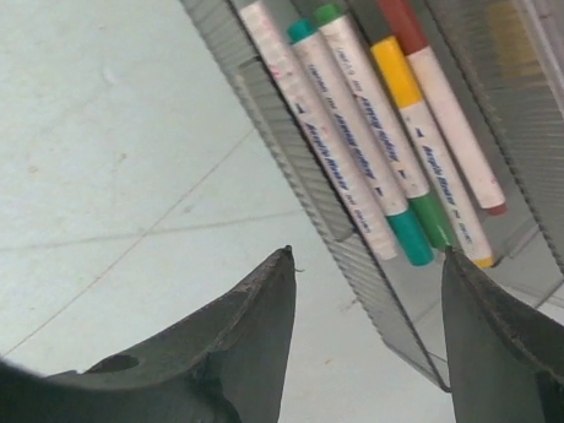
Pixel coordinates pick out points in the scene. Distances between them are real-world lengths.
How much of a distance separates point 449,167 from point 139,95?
0.15 meters

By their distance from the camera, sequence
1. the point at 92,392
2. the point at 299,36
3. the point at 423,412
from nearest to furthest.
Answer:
1. the point at 92,392
2. the point at 299,36
3. the point at 423,412

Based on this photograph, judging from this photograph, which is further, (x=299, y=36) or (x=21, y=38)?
(x=21, y=38)

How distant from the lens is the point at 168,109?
0.27 m

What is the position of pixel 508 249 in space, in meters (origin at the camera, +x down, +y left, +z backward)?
(0.019, -0.114, -0.253)

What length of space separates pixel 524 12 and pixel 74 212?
0.689ft

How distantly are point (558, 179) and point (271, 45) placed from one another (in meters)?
0.12

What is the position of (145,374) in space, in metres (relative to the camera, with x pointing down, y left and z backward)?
(0.021, 0.017, -0.071)

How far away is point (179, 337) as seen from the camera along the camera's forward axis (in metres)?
0.09

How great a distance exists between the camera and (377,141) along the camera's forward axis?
229 millimetres

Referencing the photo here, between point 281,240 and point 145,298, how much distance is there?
0.241 feet

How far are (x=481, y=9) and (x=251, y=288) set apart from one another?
11.4 centimetres

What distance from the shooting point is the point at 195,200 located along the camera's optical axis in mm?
276

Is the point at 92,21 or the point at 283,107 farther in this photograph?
the point at 92,21

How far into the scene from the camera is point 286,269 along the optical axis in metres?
0.13

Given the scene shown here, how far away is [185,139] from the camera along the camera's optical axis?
0.27 m

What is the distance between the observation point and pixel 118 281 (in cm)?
27.0

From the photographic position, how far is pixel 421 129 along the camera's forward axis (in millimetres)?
232

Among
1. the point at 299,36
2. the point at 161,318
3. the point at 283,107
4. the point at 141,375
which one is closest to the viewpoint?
the point at 141,375

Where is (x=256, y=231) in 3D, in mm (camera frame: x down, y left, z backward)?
(10, 12, -288)

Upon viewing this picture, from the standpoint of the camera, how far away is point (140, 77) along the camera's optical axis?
0.26m

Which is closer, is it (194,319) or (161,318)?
(194,319)

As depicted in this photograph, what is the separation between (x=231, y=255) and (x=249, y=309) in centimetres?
18.6
